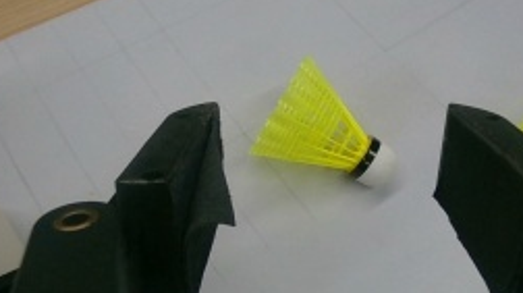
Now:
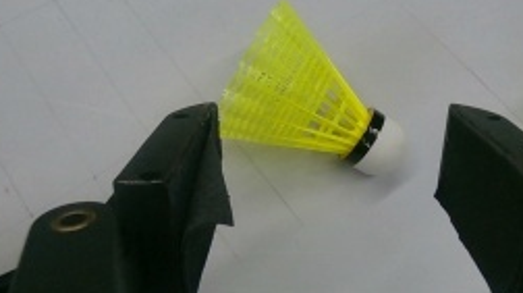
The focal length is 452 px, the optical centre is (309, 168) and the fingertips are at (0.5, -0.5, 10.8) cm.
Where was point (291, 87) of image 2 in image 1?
[313, 118]
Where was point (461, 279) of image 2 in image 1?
[450, 283]
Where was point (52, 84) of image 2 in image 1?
[123, 114]
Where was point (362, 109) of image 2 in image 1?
[364, 136]
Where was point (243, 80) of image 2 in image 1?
[280, 113]
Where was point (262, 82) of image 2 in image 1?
[293, 114]
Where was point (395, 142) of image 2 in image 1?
[388, 161]
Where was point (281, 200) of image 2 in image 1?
[300, 205]
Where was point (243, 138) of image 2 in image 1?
[275, 156]
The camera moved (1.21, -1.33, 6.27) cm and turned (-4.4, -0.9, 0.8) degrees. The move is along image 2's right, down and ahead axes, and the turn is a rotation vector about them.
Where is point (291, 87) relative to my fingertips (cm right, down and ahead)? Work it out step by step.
Same point in image 1: (313, 118)
Lens distortion: small
Corrected for the turn = (313, 118) rotated by (4.4, 0.9, -0.8) degrees = (319, 82)
Shift in x = 319 - 291 = 28 px
Pixels from centre = 319 - 309 = 10 px
Depth = (focal length · move right - pixels from centre · move ahead) / shift = (452 · 1.21 - 10 · 6.27) / 28 = (546.92 - 62.7) / 28 = 484.22 / 28 = 17.3 cm
Right of the camera = (x - centre x) · depth / focal length = (291 - 309) · 17.3 / 452 = -0.7 cm
Down from the camera = (y - centre y) · depth / focal length = (87 - 168) · 17.3 / 452 = -3.1 cm
Offset = (right, down, depth) - fingertips = (-0.7, -3.1, 17.3) - (0.5, -0.5, 10.8) = (-1.2, -2.6, 6.5) cm
Between the fingers? no
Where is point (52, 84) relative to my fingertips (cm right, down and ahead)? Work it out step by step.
Same point in image 1: (123, 114)
Lens distortion: small
Corrected for the turn = (123, 114) rotated by (4.4, 0.9, -0.8) degrees = (128, 81)
Shift in x = 128 - 52 = 76 px
Pixels from centre = 128 - 309 = -181 px
Depth = (focal length · move right - pixels from centre · move ahead) / shift = (452 · 1.21 - (-181) · 6.27) / 76 = (546.92 - (-1134.87)) / 76 = 1681.79 / 76 = 22.1 cm
Right of the camera ≈ -12.7 cm
Down from the camera ≈ -4.2 cm
Offset = (right, down, depth) - fingertips = (-12.7, -4.2, 22.1) - (0.5, -0.5, 10.8) = (-13.2, -3.7, 11.3) cm
Between the fingers? no
